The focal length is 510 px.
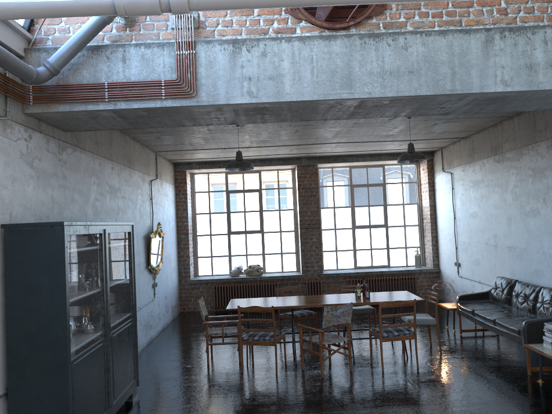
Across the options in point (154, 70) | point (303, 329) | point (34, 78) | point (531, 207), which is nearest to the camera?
point (34, 78)

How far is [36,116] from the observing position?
17.6 feet

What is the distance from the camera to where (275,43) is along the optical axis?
5.24 m

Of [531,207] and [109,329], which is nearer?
[109,329]

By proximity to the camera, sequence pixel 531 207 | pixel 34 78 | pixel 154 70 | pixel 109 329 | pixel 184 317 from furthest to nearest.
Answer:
pixel 184 317 → pixel 531 207 → pixel 109 329 → pixel 154 70 → pixel 34 78

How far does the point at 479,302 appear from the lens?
9.44 m

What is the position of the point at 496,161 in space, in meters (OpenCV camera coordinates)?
(4.20, -0.86, 9.82)

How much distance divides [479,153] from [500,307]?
3.36 metres

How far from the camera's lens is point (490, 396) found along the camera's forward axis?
20.3 ft

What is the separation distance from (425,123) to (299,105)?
15.7 feet

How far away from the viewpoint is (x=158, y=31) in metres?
5.34

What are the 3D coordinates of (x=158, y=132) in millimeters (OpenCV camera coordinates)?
(-2092, -1319, 9108)

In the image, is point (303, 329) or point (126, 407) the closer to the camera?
point (126, 407)

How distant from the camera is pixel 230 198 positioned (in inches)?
564

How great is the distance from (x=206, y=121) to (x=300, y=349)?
372 centimetres

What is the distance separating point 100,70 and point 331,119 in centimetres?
270

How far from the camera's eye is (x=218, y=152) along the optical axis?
39.0 ft

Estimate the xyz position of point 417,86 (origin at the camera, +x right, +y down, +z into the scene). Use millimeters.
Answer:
(1444, -1225, 5243)

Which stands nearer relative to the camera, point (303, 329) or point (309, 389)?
point (309, 389)

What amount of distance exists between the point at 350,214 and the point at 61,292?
10525 millimetres

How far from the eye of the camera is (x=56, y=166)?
5958 millimetres

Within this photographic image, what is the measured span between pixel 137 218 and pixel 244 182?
17.0 feet

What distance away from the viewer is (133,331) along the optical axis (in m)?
6.84
